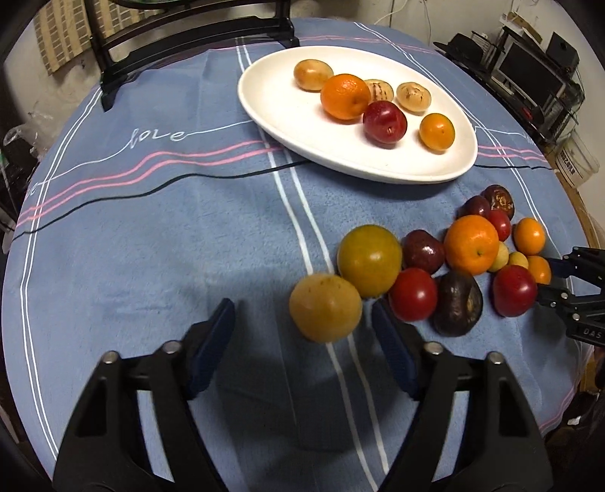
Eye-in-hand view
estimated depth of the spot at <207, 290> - 13 cm
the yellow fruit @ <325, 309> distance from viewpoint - 10 cm
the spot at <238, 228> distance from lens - 15 cm
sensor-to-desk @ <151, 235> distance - 14 cm
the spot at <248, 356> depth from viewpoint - 12 cm
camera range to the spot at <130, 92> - 24 cm
